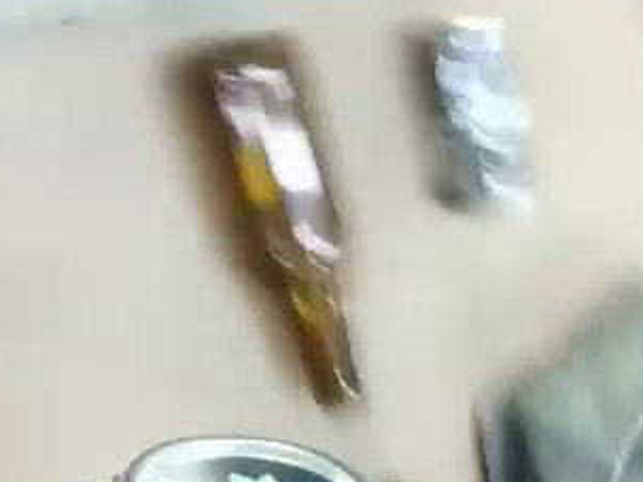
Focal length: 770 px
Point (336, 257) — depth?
It's 0.361 metres away.
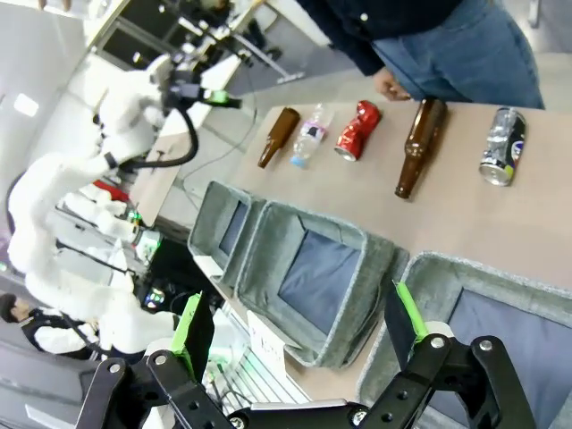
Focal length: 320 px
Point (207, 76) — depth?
It's 2.430 metres away.
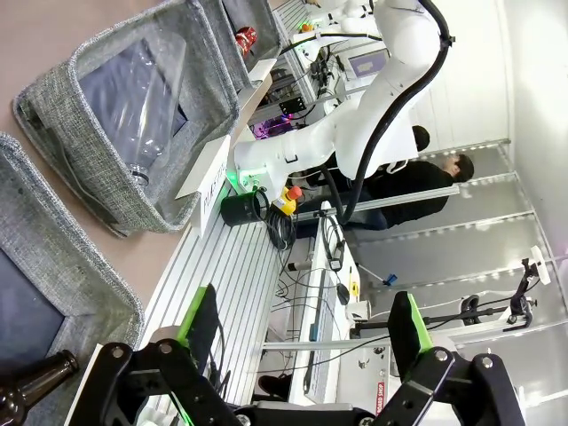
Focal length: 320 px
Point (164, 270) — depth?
It's 0.424 metres away.
